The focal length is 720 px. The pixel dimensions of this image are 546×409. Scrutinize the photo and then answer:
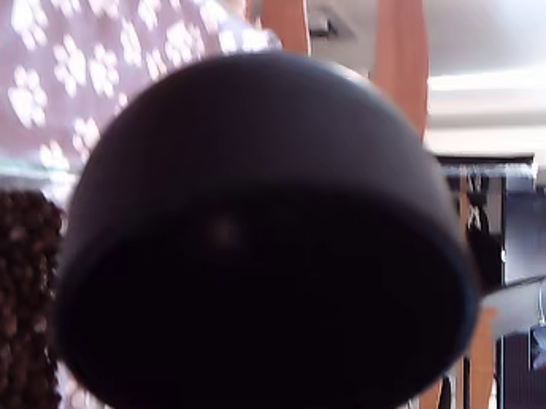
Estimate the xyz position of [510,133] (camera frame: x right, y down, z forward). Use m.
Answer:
(0.862, -0.257, 2.667)

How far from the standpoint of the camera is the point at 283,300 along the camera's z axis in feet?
0.349

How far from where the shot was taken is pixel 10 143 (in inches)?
15.18

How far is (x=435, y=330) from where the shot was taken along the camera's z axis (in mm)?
91

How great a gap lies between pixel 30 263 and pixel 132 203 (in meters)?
0.297

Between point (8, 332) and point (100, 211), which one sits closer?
point (100, 211)

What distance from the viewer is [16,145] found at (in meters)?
0.391

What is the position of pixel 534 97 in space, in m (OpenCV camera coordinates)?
(0.814, -0.334, 2.294)

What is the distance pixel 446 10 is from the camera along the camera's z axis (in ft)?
4.769

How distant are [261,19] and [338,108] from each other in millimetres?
780

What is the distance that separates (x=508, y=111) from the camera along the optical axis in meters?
2.435

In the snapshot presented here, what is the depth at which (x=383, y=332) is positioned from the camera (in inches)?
3.88

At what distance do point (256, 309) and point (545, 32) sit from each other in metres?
1.703

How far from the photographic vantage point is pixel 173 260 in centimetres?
10.3

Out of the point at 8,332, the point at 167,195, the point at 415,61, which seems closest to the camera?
the point at 167,195

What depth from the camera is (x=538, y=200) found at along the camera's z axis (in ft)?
9.792

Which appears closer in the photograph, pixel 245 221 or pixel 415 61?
pixel 245 221

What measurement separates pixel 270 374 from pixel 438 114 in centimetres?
245.3

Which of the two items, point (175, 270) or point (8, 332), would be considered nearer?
point (175, 270)

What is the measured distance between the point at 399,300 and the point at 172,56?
490 mm

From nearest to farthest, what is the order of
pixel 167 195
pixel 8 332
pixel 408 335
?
pixel 167 195 < pixel 408 335 < pixel 8 332

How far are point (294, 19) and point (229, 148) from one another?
78.3 cm

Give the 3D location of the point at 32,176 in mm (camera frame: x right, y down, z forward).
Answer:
(-109, -13, 320)
